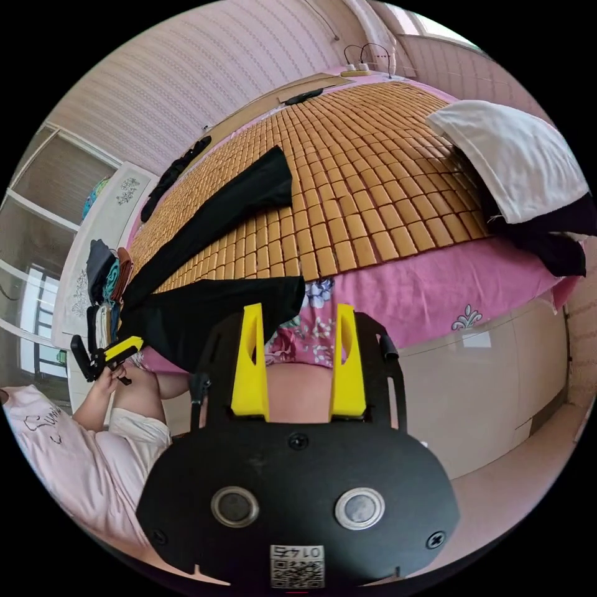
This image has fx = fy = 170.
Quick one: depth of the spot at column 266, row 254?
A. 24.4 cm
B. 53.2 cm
A.
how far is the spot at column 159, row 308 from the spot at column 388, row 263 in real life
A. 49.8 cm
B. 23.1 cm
A.
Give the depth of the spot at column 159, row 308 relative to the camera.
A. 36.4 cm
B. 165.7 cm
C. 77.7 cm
A.
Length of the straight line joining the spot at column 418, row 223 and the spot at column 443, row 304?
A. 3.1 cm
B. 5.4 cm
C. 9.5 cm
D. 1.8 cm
C.
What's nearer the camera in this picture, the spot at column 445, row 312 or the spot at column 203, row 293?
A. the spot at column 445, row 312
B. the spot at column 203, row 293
A.
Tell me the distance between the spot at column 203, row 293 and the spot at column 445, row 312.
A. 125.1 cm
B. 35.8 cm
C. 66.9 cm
B.
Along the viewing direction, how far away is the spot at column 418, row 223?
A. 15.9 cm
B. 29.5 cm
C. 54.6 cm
A.
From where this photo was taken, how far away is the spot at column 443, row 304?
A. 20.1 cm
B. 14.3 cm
B.
